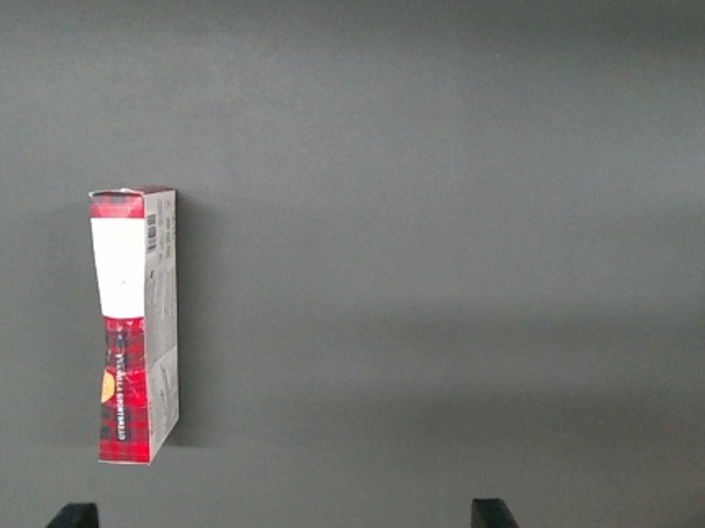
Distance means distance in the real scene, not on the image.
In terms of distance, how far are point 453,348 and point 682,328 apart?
202 millimetres

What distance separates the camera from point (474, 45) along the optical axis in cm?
52.5

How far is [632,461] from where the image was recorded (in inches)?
22.75

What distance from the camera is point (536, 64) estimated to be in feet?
1.736

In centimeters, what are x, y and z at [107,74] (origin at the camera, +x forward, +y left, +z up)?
(51.6, 19.9, 15.3)

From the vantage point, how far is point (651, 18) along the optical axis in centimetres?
52.7

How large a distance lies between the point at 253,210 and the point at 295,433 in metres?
0.202

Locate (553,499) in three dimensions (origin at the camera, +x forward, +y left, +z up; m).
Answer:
(0.580, -0.185, -0.217)

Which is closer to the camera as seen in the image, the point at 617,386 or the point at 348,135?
the point at 348,135

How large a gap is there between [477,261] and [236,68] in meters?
0.256

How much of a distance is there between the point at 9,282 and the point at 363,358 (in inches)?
12.31

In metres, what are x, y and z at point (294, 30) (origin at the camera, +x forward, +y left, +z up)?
(0.518, 0.047, 0.186)

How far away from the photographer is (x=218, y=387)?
0.556 m

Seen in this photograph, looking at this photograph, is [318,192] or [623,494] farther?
[623,494]

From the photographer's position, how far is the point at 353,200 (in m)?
0.539

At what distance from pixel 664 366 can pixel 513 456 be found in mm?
155

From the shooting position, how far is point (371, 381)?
55.9 centimetres

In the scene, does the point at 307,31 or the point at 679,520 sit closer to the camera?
the point at 307,31

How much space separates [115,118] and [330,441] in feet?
1.089

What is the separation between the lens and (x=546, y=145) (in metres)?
0.538

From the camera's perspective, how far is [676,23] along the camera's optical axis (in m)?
0.529
